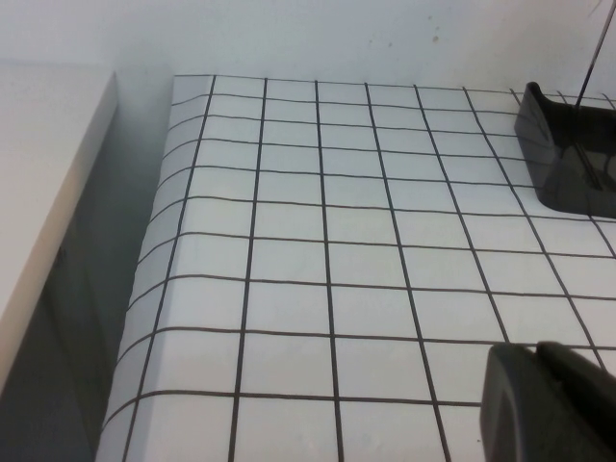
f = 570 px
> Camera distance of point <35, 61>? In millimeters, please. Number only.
627
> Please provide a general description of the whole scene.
A white covering with a grid of black lines fills most of the view and appears to curve down at its left side. A black open container with a thin stick near it is at the upper right, and a pale flat panel runs along the left edge. Part of a dark gripper is visible at the lower right.
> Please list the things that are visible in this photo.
White gridded covering, black open container, thin stick, pale flat panel, dark gripper part
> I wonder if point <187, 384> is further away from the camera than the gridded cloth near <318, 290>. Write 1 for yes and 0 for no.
0
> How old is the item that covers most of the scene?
Its age cannot be determined from the photo.
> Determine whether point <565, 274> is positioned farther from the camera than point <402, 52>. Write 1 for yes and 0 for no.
0
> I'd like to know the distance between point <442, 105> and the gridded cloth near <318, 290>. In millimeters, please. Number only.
326
